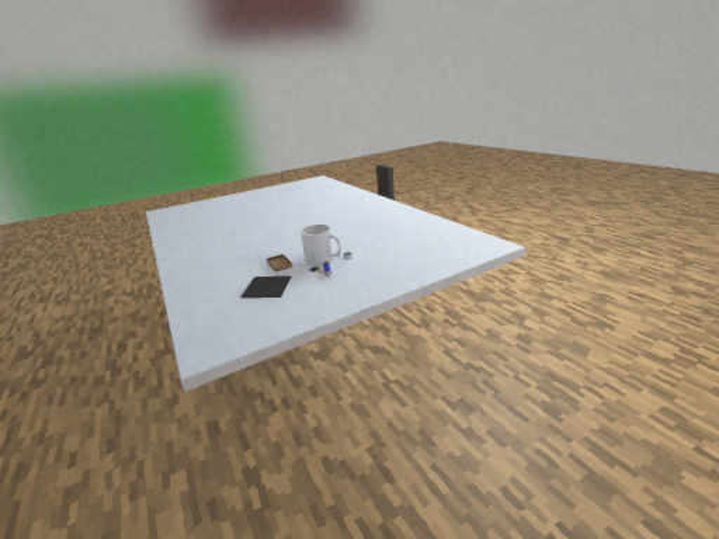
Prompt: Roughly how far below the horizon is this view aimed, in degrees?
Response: Approx. 26 degrees

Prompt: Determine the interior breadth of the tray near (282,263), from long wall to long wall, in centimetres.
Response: Approx. 5.0 cm

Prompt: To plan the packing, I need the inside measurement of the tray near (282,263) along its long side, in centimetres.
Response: Approx. 8.5 cm

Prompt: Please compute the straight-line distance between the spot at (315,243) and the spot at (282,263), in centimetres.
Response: Approx. 13.8 cm

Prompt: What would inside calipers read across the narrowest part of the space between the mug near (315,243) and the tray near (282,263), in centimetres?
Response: Approx. 4.0 cm

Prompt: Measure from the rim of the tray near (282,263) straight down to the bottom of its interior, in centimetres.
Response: Approx. 1.0 cm

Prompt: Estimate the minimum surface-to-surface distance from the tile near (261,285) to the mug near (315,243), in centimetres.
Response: Approx. 7.9 cm

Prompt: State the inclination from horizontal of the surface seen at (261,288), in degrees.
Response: Approx. 1 degree

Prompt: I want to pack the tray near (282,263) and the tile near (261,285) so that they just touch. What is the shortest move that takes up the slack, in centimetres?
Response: Approx. 3.9 cm

